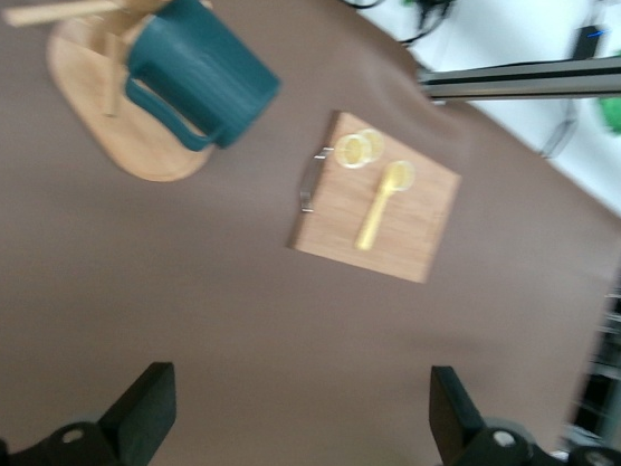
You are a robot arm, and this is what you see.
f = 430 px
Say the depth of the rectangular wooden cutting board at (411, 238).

85.3 centimetres

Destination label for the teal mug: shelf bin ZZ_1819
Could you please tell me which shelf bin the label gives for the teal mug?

Shelf bin ZZ_1819

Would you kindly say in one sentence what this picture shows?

It shows a view from above of a brown surface with a teal mug on its side by a rounded wooden piece, and a small wooden board holding a yellow spoon and what look like lemon slices.

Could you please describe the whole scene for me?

A brown surface fills most of the view, with a teal mug and pale wooden pieces at the upper left and a small wooden board with yellow items on it near the middle. Two black gripper fingers reach in from the bottom corners. A metal bar, some dark cables and a white area can be seen at the upper right.

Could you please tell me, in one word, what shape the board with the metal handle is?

Rectangular

